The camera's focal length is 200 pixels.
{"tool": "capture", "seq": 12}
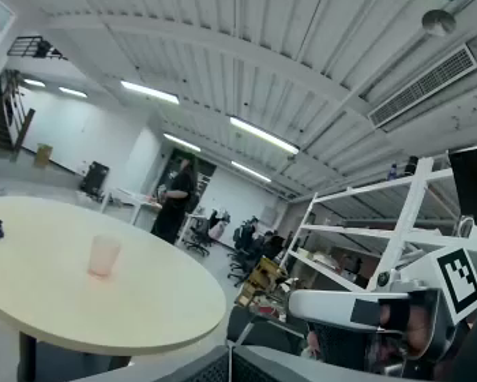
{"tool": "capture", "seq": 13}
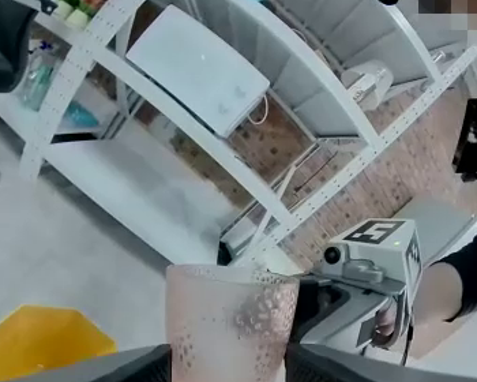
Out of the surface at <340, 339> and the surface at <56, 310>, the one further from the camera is the surface at <56, 310>.
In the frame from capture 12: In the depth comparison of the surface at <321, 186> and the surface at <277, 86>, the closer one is the surface at <277, 86>.
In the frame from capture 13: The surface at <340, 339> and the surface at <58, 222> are 94 centimetres apart.
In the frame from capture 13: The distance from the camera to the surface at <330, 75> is 62 centimetres.
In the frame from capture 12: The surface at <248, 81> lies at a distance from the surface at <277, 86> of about 46 centimetres.
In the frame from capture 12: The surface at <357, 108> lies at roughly 237 centimetres from the camera.
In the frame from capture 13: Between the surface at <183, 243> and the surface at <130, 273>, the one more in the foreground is the surface at <130, 273>.
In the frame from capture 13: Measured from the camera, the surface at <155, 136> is 130 centimetres away.
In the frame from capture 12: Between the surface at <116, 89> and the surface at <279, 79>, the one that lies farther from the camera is the surface at <116, 89>.
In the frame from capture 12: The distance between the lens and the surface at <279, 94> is 322 centimetres.
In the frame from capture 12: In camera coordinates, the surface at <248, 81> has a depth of 321 centimetres.
